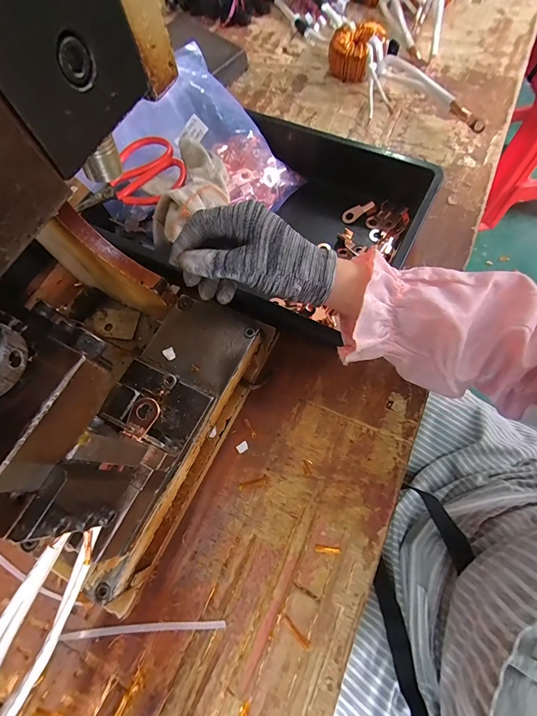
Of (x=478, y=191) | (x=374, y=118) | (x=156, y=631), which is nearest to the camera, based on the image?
(x=156, y=631)

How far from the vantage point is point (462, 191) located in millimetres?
441

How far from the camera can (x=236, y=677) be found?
0.290m

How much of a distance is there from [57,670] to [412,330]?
0.428 metres

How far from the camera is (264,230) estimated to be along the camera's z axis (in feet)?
0.856

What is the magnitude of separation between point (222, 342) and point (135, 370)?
79 mm

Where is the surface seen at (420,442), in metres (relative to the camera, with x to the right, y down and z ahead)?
(0.232, 0.129, 0.518)

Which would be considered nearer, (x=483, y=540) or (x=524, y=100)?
(x=483, y=540)

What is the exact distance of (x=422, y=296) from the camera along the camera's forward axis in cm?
27.1

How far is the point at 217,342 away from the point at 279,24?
0.651 m

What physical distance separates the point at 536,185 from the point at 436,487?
3.263 ft

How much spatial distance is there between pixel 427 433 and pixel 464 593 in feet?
0.822

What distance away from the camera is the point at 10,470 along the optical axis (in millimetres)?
122

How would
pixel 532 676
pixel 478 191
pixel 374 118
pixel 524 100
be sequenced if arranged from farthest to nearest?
pixel 524 100 > pixel 374 118 > pixel 478 191 > pixel 532 676

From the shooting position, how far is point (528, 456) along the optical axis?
458mm

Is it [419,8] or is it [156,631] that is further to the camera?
[419,8]

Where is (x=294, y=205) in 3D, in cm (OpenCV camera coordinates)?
(3.5, -20.4, 45.6)

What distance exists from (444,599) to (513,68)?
71.0cm

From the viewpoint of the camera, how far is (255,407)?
0.371 metres

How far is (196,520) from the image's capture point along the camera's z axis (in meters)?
0.338

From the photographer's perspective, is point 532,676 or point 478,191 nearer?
point 532,676

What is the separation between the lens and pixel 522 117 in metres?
1.039

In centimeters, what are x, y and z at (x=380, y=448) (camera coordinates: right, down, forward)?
(11.4, 9.2, 34.8)
